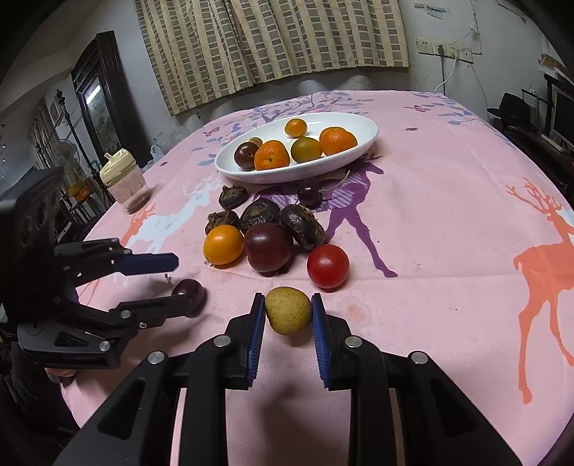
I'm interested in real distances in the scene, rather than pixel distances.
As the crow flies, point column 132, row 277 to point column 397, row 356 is 0.281m.
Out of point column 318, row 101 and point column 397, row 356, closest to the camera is point column 397, row 356.
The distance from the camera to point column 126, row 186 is 0.332m.
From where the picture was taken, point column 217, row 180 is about 0.339m away.
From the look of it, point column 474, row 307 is 0.106m from the camera.
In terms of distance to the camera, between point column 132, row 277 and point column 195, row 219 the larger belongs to point column 195, row 219.
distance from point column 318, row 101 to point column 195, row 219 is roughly 0.529m
